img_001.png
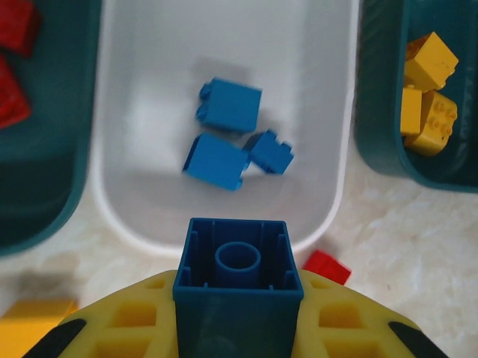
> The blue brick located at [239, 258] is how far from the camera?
0.088 m.
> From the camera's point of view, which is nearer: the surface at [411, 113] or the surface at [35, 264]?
The surface at [35, 264].
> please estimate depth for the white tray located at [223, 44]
0.245 m.
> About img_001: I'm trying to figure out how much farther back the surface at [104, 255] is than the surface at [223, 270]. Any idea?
0.149 m.
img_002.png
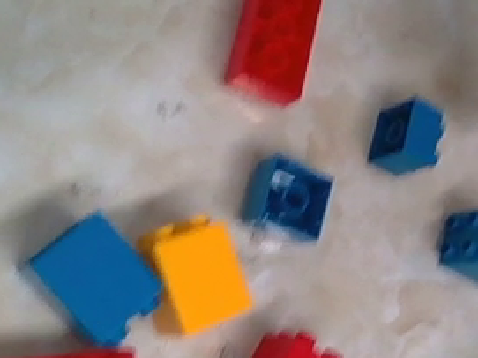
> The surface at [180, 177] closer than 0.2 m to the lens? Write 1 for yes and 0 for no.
0
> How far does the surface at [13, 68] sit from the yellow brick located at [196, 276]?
0.111 m.
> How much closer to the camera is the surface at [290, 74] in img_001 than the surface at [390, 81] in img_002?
0.114 m.
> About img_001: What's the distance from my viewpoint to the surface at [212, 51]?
0.243 m.
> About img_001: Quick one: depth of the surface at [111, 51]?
0.168 m.
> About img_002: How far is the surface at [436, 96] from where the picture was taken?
0.388 m.
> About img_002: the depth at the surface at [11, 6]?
0.298 m.
